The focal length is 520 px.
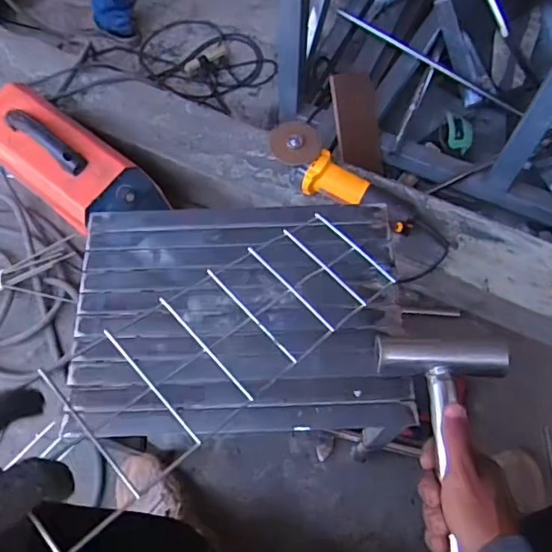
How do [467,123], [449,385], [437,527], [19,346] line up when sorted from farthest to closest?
1. [467,123]
2. [19,346]
3. [449,385]
4. [437,527]

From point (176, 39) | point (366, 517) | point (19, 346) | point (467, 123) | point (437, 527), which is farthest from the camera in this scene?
point (176, 39)

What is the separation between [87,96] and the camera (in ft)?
3.538

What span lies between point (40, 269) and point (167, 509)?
507 millimetres

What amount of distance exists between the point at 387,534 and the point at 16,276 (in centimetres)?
79.3

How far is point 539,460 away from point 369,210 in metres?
0.563

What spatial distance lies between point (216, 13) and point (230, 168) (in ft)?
3.206

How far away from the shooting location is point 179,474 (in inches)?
33.26

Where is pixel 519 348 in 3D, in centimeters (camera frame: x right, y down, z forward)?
(42.9, 12.8, 91.5)

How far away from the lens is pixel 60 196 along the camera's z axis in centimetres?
85.7

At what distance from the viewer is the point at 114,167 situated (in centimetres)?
86.4

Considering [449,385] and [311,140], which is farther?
[311,140]

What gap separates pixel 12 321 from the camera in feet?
3.153

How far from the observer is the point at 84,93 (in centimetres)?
108.0

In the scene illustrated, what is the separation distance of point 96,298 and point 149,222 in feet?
0.354

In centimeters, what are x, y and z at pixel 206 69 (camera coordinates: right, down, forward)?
(-21.3, -63.5, 159.5)

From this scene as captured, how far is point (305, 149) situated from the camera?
2.940 ft

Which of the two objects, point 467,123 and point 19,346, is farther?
point 467,123

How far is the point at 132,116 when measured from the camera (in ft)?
3.478

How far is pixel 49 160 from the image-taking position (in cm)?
87.0

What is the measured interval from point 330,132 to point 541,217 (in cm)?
55.5

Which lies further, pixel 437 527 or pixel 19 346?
pixel 19 346

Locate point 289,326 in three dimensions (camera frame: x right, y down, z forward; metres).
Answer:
(0.014, 0.053, 0.547)
